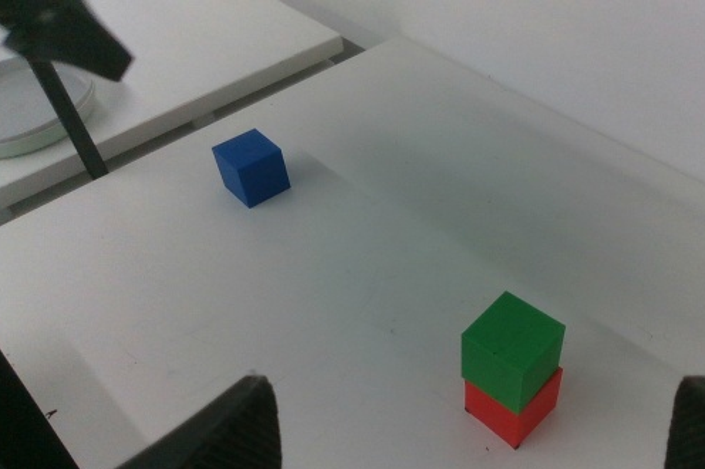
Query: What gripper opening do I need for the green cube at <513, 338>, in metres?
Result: roughly 0.064m
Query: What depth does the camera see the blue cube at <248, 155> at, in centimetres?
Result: roughly 62.9cm
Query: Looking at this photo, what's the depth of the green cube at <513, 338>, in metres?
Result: roughly 0.414m
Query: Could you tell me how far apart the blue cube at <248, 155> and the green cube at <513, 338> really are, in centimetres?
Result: roughly 35.3cm
